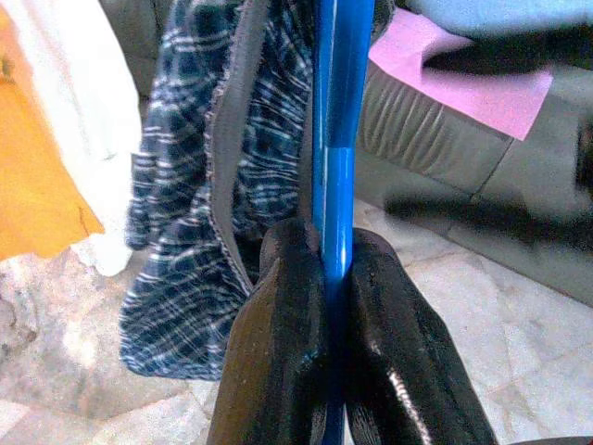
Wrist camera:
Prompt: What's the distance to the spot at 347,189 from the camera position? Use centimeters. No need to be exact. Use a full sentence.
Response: The camera is separated from the spot at 347,189 by 7 centimeters.

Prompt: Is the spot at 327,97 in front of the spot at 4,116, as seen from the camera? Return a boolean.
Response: True

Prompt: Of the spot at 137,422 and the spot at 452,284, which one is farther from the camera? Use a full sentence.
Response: Of the spot at 452,284 and the spot at 137,422, the camera is farther from the spot at 452,284.

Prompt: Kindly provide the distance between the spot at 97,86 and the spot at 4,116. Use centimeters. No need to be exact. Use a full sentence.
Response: The segment joining the spot at 97,86 and the spot at 4,116 has a length of 14 centimeters.

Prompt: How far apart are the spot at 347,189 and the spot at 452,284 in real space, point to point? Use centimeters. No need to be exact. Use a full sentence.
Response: The spot at 347,189 and the spot at 452,284 are 97 centimeters apart.

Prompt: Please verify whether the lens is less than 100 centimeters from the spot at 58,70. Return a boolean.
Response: True

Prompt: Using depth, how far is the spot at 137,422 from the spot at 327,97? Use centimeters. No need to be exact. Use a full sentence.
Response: The spot at 137,422 and the spot at 327,97 are 81 centimeters apart.

